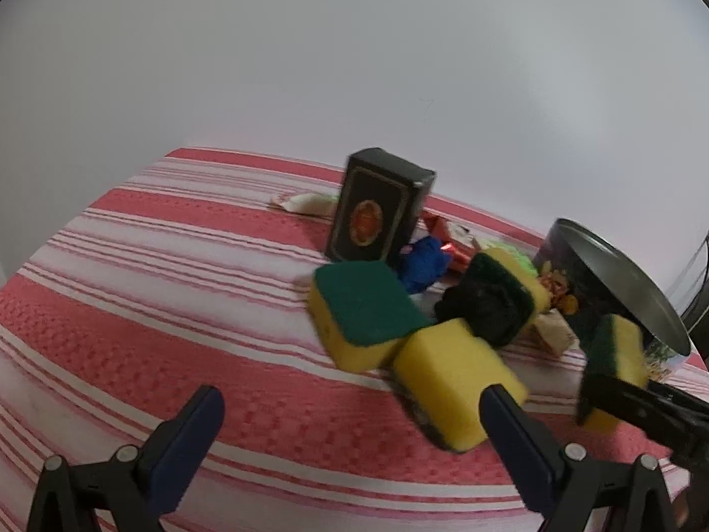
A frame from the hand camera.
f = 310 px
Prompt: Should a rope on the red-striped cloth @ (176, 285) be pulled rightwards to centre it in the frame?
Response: yes

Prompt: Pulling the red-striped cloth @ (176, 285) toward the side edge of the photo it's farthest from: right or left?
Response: right

